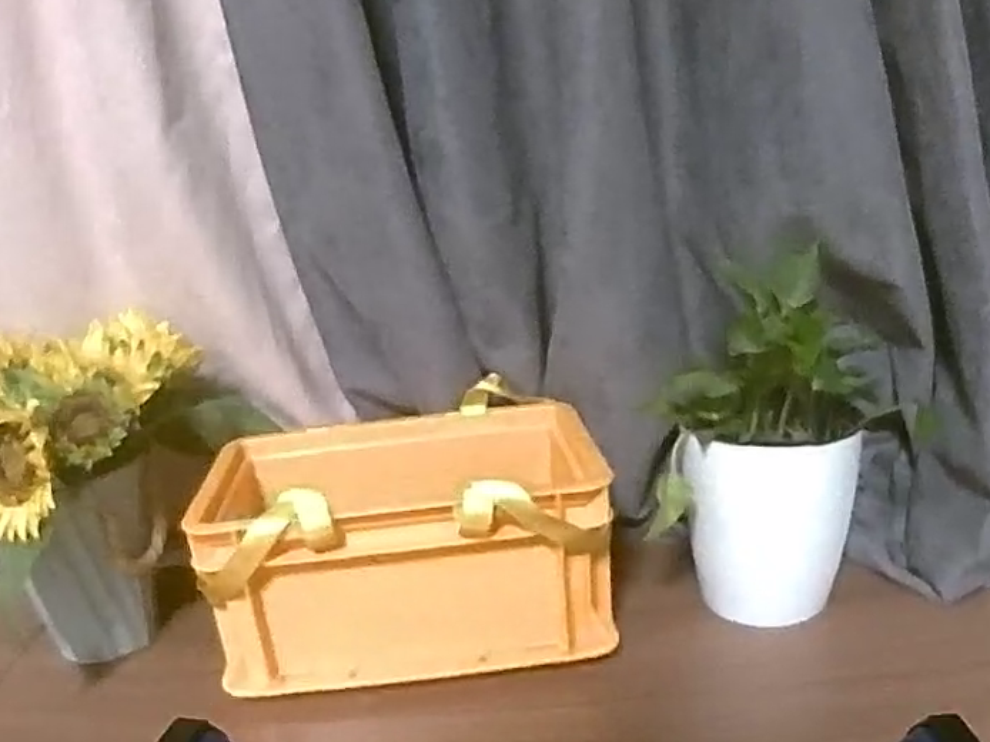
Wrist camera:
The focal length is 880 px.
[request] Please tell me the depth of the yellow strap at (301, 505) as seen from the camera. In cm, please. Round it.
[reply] The yellow strap at (301, 505) lies at roughly 55cm from the camera.
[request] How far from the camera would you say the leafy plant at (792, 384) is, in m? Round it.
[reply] From where the picture was taken, the leafy plant at (792, 384) is about 0.62m away.
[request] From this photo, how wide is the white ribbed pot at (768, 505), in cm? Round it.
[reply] A grasp on the white ribbed pot at (768, 505) requires a jaw opening of about 12cm.
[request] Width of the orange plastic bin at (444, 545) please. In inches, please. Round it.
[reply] From the image, the width of the orange plastic bin at (444, 545) is estimated at 11in.
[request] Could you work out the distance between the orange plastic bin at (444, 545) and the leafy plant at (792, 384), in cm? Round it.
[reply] The distance separating the orange plastic bin at (444, 545) and the leafy plant at (792, 384) is roughly 27cm.
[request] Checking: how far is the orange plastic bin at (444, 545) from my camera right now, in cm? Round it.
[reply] The estimated depth of the orange plastic bin at (444, 545) from the camera is 58cm.
